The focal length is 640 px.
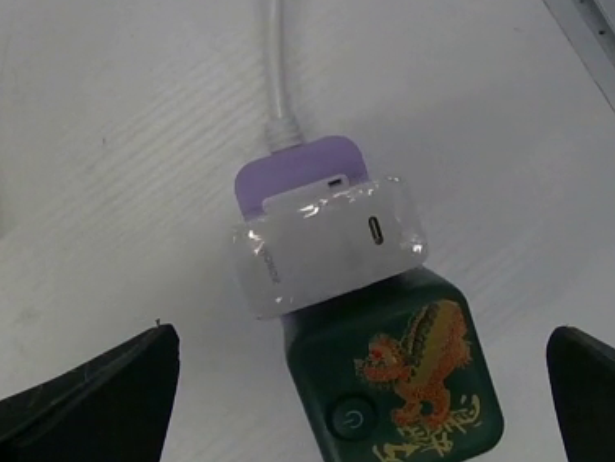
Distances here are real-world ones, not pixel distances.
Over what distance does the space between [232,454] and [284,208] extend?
0.448ft

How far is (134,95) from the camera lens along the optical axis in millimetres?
261

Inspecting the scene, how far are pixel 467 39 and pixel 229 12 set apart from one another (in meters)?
0.098

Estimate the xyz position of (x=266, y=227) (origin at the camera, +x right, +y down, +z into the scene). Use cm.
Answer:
(-1.1, -0.1, 18.3)

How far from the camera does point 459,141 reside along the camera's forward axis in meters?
0.271

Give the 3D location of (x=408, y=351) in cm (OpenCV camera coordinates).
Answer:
(3.0, 3.5, 18.4)

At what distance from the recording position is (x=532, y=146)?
274 mm

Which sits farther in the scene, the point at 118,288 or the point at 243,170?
the point at 118,288

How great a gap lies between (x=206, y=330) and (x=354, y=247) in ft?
0.356

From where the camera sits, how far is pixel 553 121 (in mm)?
274

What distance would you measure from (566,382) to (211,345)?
16.8 cm

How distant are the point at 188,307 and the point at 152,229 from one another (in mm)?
35

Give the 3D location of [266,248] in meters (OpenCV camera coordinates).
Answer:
(-0.011, 0.005, 0.184)

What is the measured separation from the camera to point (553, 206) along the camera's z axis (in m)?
0.276

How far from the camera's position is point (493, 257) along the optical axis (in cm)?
27.6

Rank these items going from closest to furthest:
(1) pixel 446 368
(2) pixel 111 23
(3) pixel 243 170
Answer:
(1) pixel 446 368 → (3) pixel 243 170 → (2) pixel 111 23

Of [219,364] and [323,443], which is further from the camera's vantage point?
[219,364]

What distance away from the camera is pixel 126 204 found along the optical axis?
263mm

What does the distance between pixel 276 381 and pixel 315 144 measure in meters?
0.103

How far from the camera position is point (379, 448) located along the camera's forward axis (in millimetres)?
186

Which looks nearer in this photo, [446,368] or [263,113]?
[446,368]

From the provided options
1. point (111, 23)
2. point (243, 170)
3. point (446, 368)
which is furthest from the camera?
point (111, 23)

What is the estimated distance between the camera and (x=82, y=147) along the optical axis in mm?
261
